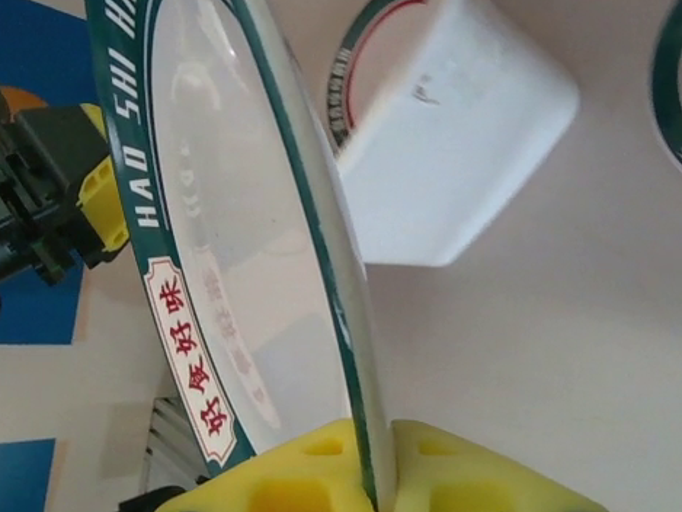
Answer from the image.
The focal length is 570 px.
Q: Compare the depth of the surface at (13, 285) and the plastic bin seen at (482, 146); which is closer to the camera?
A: The plastic bin seen at (482, 146)
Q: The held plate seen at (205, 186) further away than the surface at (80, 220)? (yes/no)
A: No
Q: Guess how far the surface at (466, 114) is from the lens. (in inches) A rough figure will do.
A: Roughly 12 inches
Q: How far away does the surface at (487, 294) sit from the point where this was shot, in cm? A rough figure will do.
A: Roughly 43 centimeters
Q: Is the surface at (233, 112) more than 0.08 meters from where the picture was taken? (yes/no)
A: Yes
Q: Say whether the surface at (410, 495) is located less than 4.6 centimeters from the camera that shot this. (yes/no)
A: No
